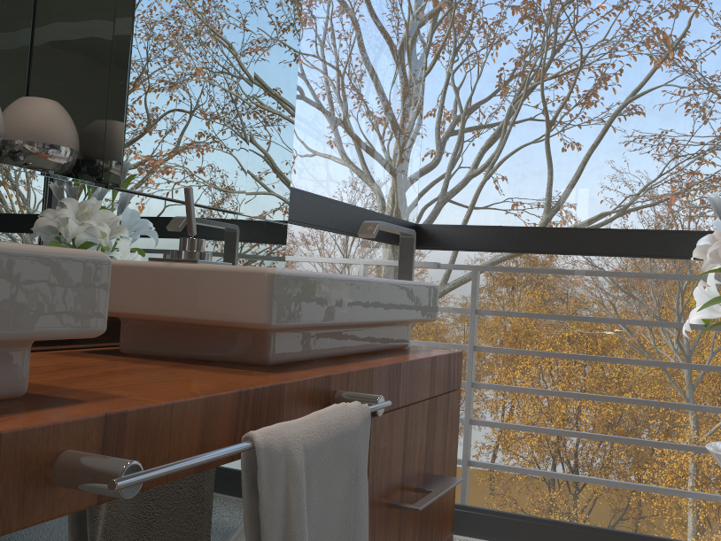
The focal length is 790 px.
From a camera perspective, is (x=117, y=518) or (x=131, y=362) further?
(x=131, y=362)

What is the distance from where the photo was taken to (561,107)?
14.0m

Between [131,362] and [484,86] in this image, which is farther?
[484,86]

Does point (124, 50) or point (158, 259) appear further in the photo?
point (124, 50)

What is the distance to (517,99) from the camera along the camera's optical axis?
1627 centimetres

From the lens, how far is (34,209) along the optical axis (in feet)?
4.04

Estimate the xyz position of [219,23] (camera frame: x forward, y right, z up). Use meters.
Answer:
(1.61, -0.29, 0.51)

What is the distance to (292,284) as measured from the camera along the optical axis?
45.5 inches

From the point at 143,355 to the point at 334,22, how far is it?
3437 millimetres

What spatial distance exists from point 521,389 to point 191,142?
5.74 metres

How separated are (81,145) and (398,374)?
27.5 inches

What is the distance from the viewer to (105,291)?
80cm

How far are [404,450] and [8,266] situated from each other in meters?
0.90

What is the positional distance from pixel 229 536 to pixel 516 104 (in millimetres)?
15421

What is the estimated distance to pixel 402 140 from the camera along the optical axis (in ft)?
43.4

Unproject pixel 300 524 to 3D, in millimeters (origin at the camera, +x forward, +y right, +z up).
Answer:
(867, -65, -276)

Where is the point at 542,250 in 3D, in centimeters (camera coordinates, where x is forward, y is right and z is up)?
(267, 62, 7)

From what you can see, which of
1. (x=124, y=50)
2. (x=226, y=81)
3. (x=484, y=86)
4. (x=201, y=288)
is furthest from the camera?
(x=484, y=86)

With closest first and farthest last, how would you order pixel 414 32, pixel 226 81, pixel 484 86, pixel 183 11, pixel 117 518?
pixel 117 518, pixel 183 11, pixel 226 81, pixel 484 86, pixel 414 32

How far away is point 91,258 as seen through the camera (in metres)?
0.78

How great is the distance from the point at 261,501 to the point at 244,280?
38 cm

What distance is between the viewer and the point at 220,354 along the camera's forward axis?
1.22 metres

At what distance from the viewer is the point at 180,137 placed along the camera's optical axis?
4.98 ft
